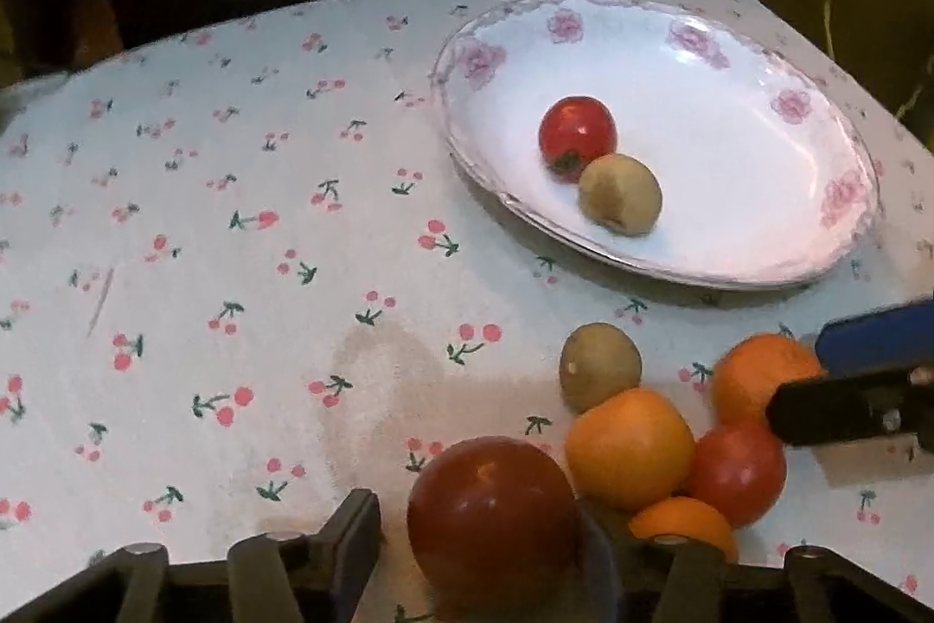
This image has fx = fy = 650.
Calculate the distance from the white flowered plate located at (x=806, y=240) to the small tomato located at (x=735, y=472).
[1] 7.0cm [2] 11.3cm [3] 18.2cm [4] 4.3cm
2

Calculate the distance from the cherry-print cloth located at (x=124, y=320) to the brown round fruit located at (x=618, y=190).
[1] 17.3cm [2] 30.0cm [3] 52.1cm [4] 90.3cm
1

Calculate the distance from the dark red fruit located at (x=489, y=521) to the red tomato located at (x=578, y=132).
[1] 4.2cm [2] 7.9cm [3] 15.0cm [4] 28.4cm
3

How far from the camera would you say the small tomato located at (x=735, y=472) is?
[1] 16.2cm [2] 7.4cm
1

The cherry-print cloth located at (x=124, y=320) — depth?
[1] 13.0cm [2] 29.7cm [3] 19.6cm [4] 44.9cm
3

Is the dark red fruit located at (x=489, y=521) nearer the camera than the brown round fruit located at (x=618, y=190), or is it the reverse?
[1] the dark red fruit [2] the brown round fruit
1

